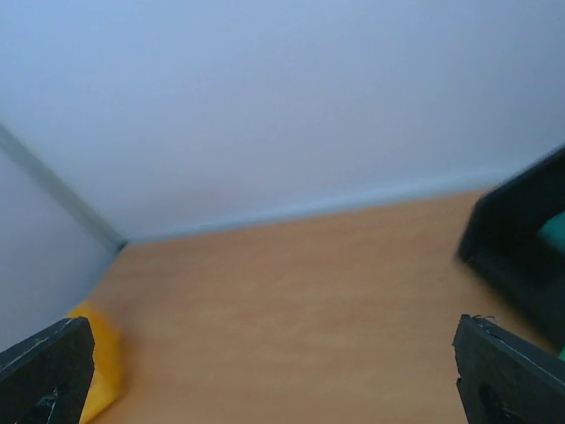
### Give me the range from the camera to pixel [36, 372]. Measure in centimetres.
About 7 cm

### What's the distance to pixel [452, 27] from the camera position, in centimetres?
About 38 cm

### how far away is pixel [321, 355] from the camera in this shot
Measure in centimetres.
About 42 cm

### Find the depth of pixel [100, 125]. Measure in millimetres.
About 667 mm

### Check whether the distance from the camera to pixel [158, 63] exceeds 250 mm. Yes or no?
Yes

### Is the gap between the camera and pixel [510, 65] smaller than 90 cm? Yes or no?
Yes

